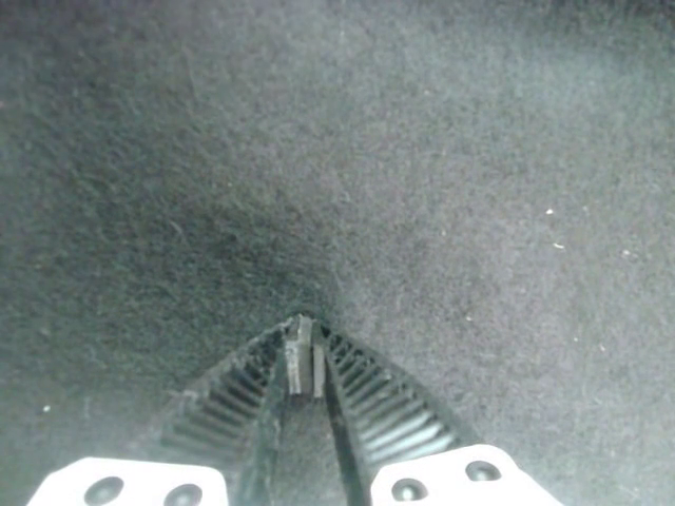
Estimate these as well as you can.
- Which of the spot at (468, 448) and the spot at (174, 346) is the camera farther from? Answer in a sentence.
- My answer is the spot at (174, 346).
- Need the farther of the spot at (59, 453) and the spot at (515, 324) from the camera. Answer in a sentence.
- That would be the spot at (515, 324).
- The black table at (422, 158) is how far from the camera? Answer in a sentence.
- It's about 14 centimetres away.
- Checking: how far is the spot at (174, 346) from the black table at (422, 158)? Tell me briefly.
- About 9 centimetres apart.
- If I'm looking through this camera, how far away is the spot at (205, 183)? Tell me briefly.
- Approximately 13 centimetres.
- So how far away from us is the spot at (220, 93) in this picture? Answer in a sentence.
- It's 13 centimetres away.
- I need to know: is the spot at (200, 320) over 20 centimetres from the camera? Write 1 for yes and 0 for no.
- 0
